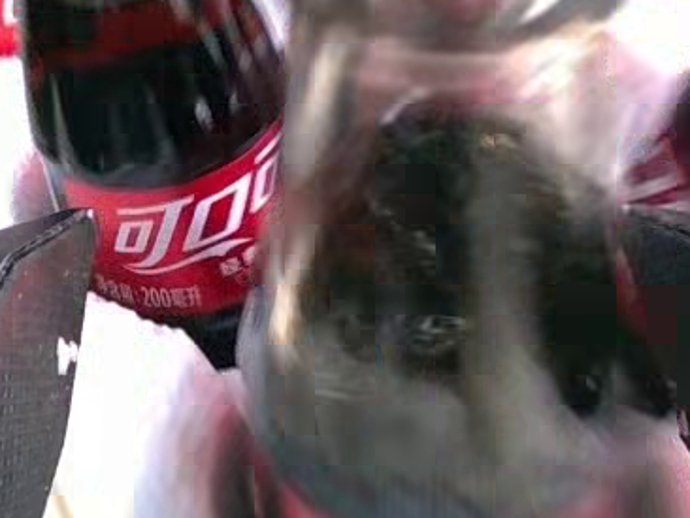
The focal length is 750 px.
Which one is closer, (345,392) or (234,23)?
(345,392)

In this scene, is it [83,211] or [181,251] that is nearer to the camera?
[83,211]

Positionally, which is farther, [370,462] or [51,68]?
[51,68]

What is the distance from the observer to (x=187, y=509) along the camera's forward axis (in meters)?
0.103

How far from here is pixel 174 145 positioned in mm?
122

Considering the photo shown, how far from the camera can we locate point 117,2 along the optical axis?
11.4cm

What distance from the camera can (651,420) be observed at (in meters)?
0.102

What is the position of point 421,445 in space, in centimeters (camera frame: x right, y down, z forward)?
(0.9, 2.2, 9.1)

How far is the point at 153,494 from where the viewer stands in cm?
10.5

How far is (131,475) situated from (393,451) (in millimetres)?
40

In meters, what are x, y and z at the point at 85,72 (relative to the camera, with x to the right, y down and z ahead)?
(-0.043, -0.031, 0.119)

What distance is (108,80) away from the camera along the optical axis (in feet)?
0.388

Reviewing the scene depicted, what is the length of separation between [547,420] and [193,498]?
0.048 metres

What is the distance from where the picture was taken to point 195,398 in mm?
115

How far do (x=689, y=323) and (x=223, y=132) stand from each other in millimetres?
75

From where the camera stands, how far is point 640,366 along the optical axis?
0.099 m

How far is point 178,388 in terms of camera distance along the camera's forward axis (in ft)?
0.382

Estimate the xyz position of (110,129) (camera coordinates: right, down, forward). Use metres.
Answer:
(-0.040, -0.022, 0.121)

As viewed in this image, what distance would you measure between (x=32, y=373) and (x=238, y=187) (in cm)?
6.2

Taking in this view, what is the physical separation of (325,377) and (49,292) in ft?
0.114
